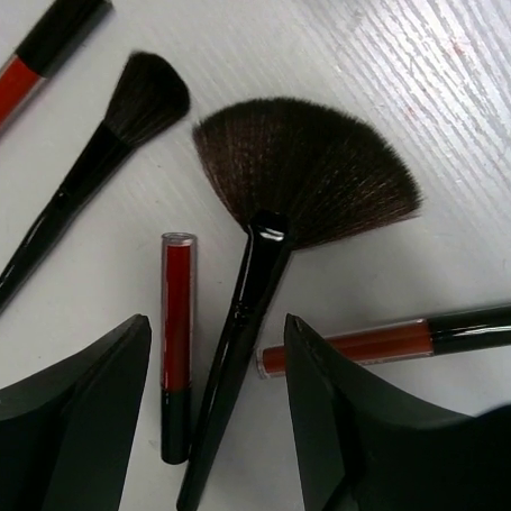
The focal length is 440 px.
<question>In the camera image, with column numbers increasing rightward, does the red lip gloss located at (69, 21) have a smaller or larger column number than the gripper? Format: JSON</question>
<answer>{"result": "smaller"}</answer>
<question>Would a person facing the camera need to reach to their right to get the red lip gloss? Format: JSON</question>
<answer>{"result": "yes"}</answer>
